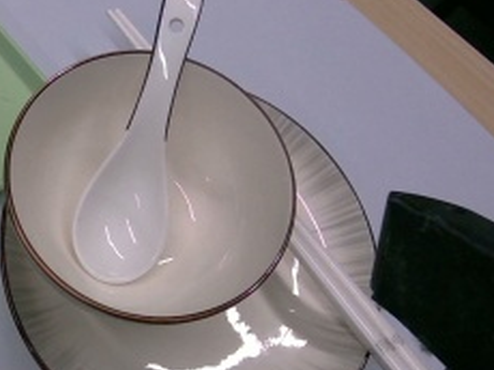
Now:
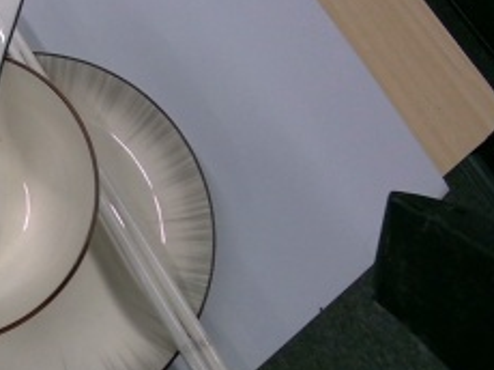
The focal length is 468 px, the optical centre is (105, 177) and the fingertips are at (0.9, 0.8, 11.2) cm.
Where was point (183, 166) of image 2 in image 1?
[328, 174]
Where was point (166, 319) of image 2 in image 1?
[352, 318]
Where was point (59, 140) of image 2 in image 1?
[237, 139]
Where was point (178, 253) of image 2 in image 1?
[338, 259]
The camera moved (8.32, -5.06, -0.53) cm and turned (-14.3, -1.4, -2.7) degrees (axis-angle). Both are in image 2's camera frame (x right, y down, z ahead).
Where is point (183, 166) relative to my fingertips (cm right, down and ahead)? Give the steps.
In image 1: (328, 174)
Lens distortion: small
Without the rotation = (328, 174) rotated by (14.3, 1.4, 2.7) degrees = (352, 65)
Shift in x = 352 - 183 = 169 px
Pixels from centre = 352 - 105 = 247 px
Depth = (focal length * move right - pixels from centre * move ahead) / shift = (468 * 8.32 - 247 * (-0.53)) / 169 = (3893.76 - (-130.91)) / 169 = 4024.67 / 169 = 23.8 cm
Right of the camera = (x - centre x) * depth / focal length = (183 - 105) * 23.8 / 468 = 4.0 cm
Down from the camera = (y - centre y) * depth / focal length = (166 - 177) * 23.8 / 468 = -0.6 cm
Offset = (right, down, depth) - fingertips = (4.0, -0.6, 23.8) - (0.9, 0.8, 11.2) = (3.1, -1.4, 12.6) cm
Would the fingertips close on that exact spot? no
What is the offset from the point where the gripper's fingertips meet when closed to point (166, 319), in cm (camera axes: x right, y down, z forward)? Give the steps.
In image 1: (352, 318)
Lens distortion: small
Without the rotation = (352, 318) rotated by (14.3, 1.4, 2.7) degrees = (351, 209)
Shift in x = 351 - 166 = 185 px
Pixels from centre = 351 - 105 = 246 px
Depth = (focal length * move right - pixels from centre * move ahead) / shift = (468 * 8.32 - 246 * (-0.53)) / 185 = (3893.76 - (-130.38)) / 185 = 4024.14 / 185 = 21.8 cm
Right of the camera = (x - centre x) * depth / focal length = (166 - 105) * 21.8 / 468 = 2.8 cm
Down from the camera = (y - centre y) * depth / focal length = (319 - 177) * 21.8 / 468 = 6.6 cm
Offset = (right, down, depth) - fingertips = (2.8, 6.6, 21.8) - (0.9, 0.8, 11.2) = (1.9, 5.8, 10.6) cm
Would the fingertips close on that exact spot? no
